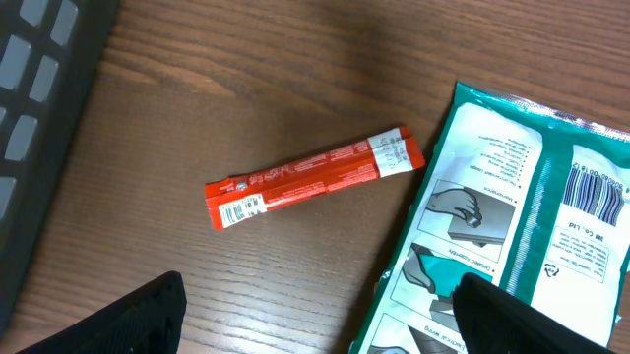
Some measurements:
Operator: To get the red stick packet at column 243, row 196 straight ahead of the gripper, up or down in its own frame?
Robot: Down
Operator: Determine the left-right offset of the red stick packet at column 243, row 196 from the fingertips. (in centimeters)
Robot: Left: 5.1 cm
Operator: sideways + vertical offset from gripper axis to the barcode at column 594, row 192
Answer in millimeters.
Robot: Right: 178 mm, then down: 26 mm
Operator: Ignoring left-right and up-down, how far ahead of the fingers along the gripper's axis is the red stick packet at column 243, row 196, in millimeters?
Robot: 125 mm
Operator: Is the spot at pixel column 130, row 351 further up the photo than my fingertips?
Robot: No
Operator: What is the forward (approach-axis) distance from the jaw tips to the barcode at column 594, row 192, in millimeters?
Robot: 108 mm
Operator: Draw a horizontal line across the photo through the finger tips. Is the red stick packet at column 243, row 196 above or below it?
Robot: Above
